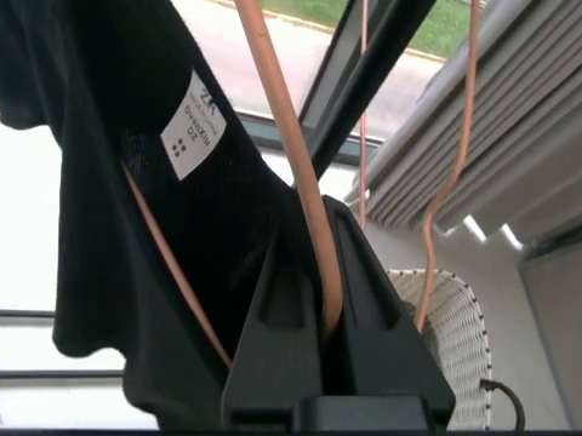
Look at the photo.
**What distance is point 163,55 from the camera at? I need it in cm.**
21.7 cm.

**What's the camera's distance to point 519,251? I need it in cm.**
163.9 cm.

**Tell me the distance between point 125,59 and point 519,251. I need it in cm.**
176.6 cm.

